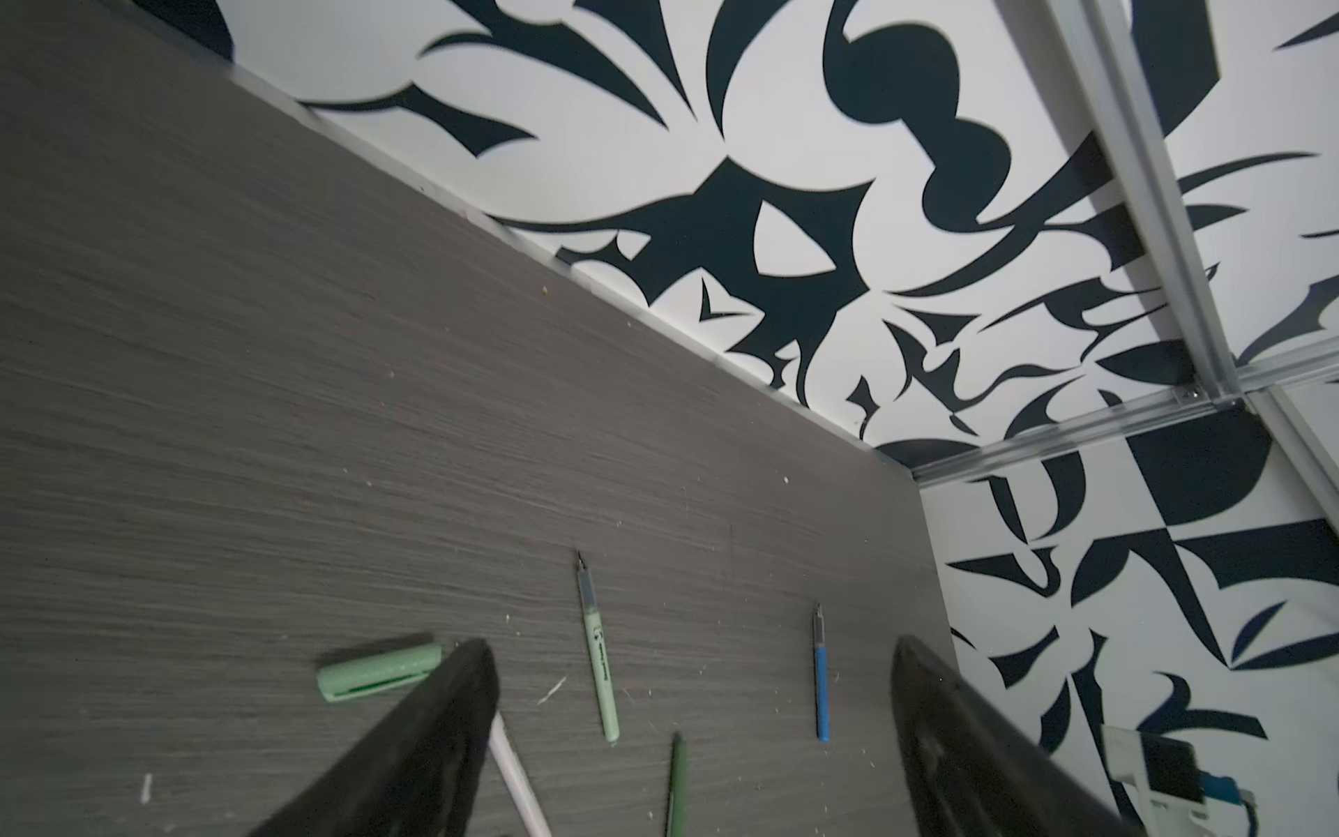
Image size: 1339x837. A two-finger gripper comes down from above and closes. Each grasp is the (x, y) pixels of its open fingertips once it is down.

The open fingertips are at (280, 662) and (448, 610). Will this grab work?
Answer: No

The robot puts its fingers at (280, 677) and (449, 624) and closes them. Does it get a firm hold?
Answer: No

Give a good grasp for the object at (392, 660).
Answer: [[368, 608], [377, 744]]

